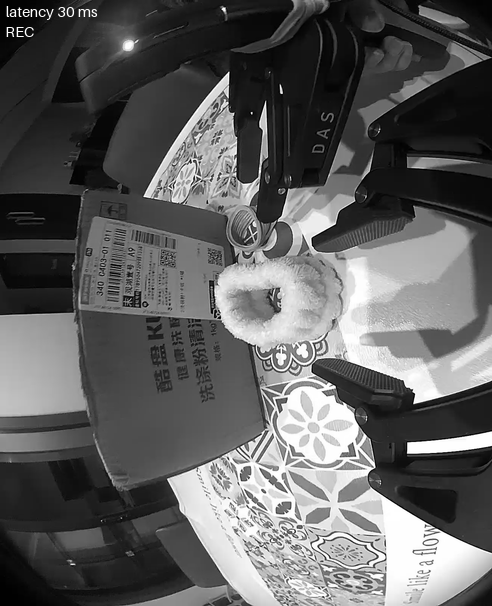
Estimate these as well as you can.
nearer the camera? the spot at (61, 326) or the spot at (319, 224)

the spot at (319, 224)

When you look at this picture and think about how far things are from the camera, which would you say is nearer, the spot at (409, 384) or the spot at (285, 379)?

the spot at (409, 384)

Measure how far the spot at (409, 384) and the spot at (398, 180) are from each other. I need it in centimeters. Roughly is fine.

12 cm

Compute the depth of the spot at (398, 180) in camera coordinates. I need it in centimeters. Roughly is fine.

6 cm

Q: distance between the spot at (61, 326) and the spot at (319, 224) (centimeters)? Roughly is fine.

148 cm

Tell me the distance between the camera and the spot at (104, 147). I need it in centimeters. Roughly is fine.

214 cm

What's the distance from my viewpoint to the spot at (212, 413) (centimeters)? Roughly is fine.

17 cm

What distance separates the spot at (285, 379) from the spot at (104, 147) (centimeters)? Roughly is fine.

367 cm

